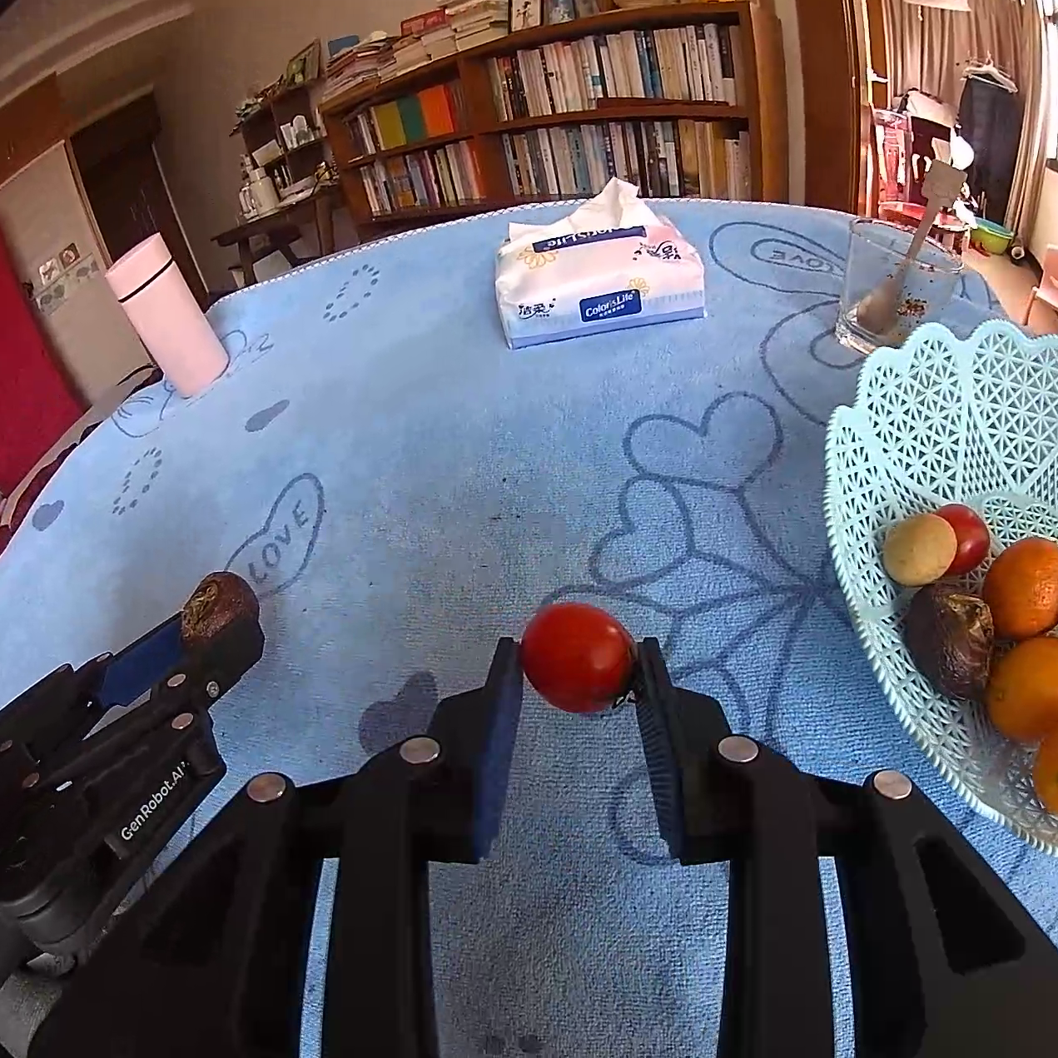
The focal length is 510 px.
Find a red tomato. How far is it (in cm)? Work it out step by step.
Pixel: (577, 655)
Opposite edges: (521, 657), (633, 657)
Size in pixels = 633 − 521 = 112 px
Physical size ≈ 2.6 cm
Depth = focal length × physical size ÷ size in pixels = 510 × 2.6 ÷ 112 = 11.8 cm
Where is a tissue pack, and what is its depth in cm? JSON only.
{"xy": [613, 264], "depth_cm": 27.4}
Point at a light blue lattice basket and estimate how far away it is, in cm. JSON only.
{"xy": [997, 422], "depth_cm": 17.3}
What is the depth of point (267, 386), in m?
0.336
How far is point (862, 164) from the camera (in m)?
0.892
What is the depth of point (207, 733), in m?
0.098
